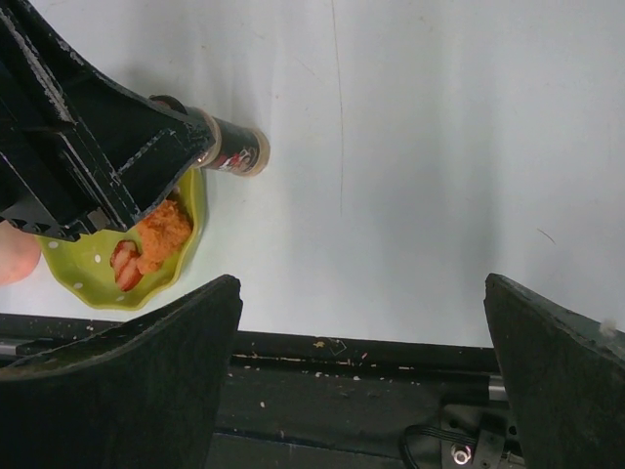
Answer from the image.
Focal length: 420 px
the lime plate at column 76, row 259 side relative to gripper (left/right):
Left
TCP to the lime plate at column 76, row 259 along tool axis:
6.1 inches
